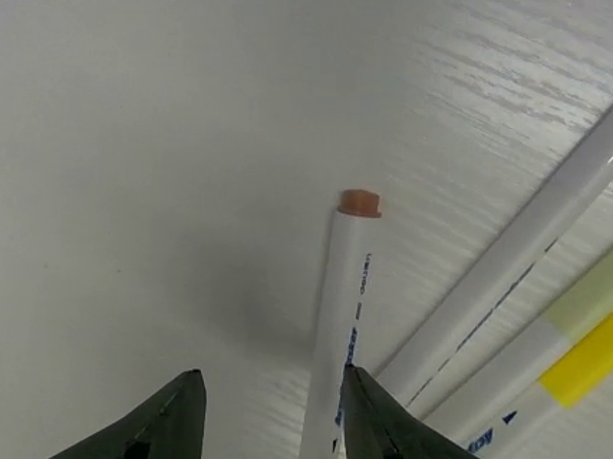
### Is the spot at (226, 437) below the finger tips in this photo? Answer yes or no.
Yes.

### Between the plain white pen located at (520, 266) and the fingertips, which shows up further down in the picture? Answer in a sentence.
In the picture, the fingertips appear further down.

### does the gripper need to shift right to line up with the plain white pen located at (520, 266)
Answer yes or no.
Yes

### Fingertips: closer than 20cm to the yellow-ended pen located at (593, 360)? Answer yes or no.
Yes

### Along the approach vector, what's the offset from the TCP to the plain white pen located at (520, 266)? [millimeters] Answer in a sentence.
The approach depth from the fingertips to the plain white pen located at (520, 266) is about 31mm.

